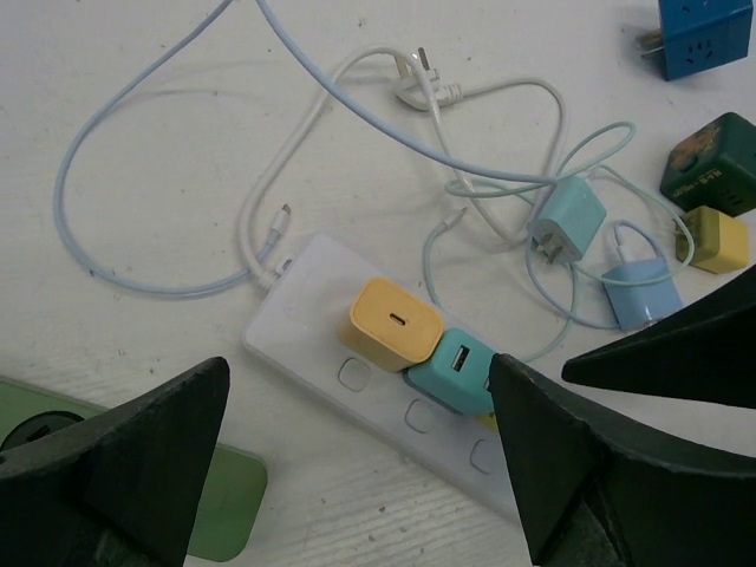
What are the components, in cm, of the vector that starts at the fingertips and ends at the yellow plug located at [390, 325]? Use camera axes x right, y up, z backward.
(1.0, 0.7, -5.9)
